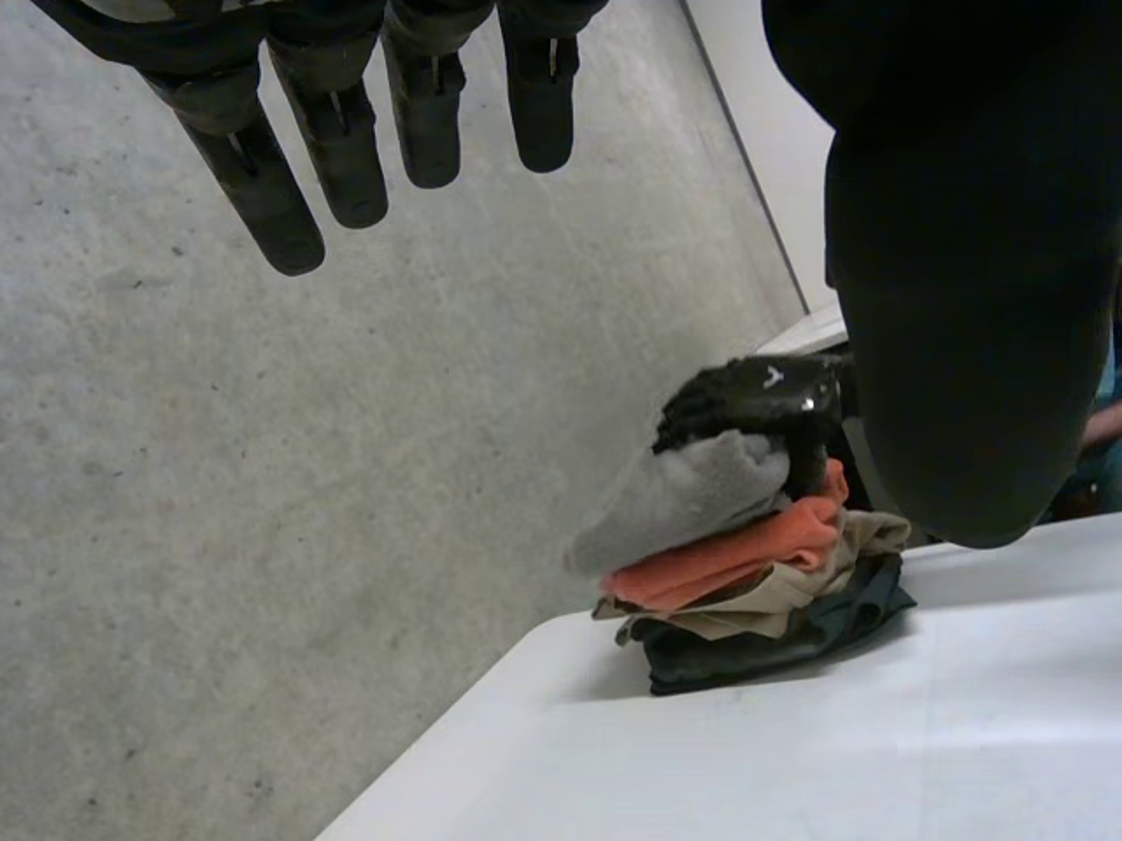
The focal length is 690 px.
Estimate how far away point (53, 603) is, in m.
0.55
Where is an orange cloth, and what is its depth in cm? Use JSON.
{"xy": [672, 579], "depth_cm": 56.4}
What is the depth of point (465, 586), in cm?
90.7
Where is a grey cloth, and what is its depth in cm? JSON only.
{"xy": [675, 498], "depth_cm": 53.7}
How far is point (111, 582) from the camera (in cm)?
59.0
